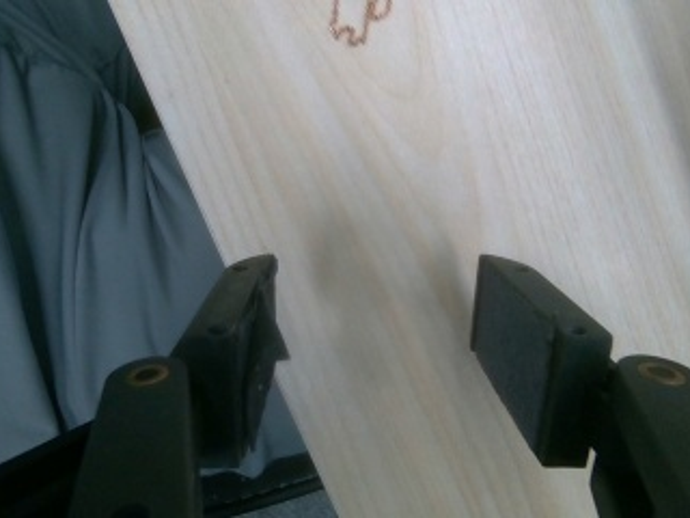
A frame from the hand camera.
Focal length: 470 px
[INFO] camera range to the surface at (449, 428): 0.13 m
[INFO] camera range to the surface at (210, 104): 0.12 m
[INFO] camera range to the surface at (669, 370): 0.06 m
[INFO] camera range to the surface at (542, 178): 0.12 m
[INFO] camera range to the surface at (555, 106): 0.12 m
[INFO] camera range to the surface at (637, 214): 0.12 m
